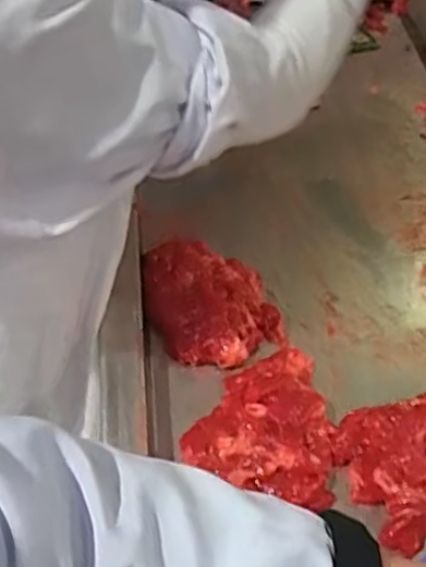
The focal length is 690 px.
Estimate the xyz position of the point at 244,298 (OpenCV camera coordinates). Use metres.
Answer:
(0.033, 0.015, 0.697)

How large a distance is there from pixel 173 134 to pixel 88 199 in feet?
0.246

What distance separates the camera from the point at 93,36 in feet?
1.323

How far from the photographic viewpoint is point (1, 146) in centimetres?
44.1

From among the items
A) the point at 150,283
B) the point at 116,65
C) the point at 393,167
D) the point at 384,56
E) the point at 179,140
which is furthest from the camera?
the point at 384,56

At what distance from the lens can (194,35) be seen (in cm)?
48.2

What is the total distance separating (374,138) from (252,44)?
0.434 m

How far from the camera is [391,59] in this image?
99.8 centimetres

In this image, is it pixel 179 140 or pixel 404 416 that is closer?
pixel 179 140

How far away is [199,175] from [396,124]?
279 mm

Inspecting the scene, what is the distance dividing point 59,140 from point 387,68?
0.679 meters

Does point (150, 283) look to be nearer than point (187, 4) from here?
No

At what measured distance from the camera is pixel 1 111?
41.8 centimetres

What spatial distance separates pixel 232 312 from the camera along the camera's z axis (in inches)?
27.12

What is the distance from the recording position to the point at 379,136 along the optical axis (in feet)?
2.989

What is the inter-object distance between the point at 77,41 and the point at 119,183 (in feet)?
0.380

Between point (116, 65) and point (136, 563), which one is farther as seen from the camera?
point (116, 65)

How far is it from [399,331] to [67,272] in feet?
1.157

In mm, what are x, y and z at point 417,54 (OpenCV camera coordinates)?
(304, -339, 1004)

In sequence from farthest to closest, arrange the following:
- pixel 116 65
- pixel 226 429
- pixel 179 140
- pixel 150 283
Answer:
1. pixel 150 283
2. pixel 226 429
3. pixel 179 140
4. pixel 116 65

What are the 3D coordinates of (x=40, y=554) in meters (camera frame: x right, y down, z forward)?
(-0.072, 0.113, 0.295)

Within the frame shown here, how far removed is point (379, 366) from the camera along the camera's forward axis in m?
0.701

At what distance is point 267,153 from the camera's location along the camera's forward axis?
87.6 centimetres
